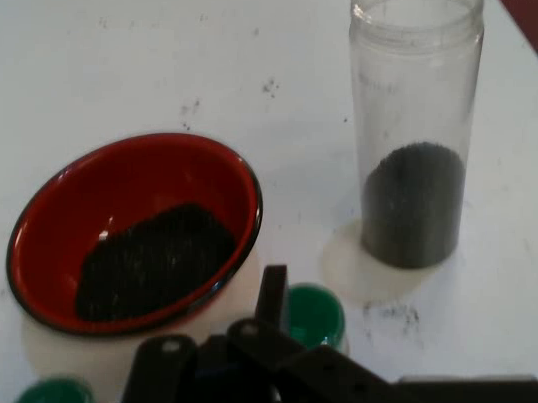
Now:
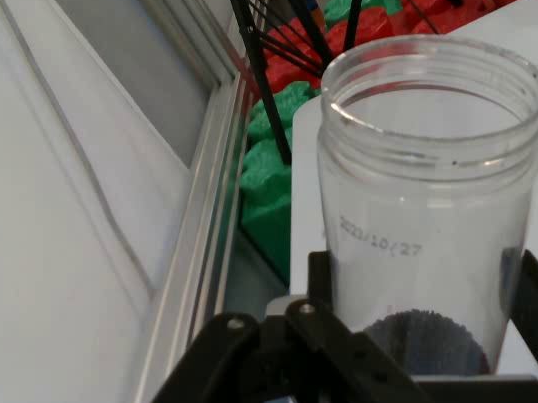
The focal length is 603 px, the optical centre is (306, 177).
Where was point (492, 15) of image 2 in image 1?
out of view
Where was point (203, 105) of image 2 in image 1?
out of view
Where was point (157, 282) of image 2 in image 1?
out of view
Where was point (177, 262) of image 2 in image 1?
out of view
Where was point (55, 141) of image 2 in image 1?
out of view
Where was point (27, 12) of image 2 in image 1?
out of view
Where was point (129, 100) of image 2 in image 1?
out of view
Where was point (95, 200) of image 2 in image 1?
out of view
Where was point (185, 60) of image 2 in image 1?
out of view
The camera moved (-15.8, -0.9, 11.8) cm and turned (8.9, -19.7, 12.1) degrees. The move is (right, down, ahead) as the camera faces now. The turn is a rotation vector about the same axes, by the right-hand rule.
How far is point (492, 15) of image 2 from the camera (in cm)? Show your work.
Same point in image 1: out of view, so can't triangulate
Depth by eye ≈ 76.2 cm
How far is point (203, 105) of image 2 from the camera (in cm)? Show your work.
Same point in image 1: out of view, so can't triangulate
Depth by eye ≈ 108.0 cm
